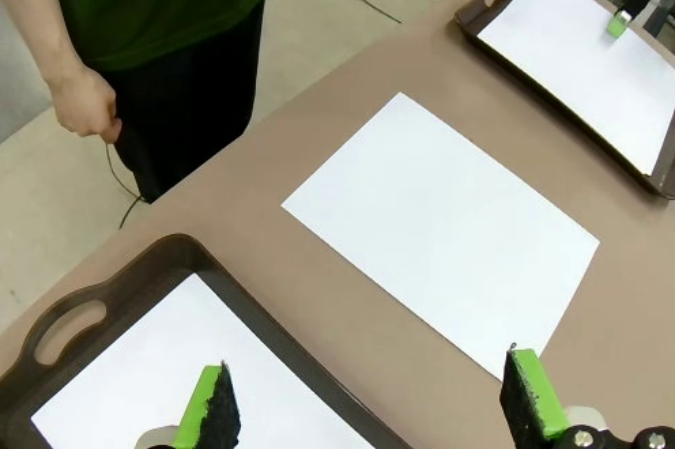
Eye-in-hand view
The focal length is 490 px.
(1) The dark brown tray at (667, 176) is how far from the camera? Reply in plain English.
Solution: Its depth is about 582 millimetres.
(2) What is the distance between the camera and the paper at (438, 223)? Reply in plain English.
Solution: Its depth is about 501 millimetres.
(3) Along whichever side is longest, how long is the paper at (438, 223)? Reply in plain English.
Solution: I make the paper at (438, 223) about 296 millimetres.
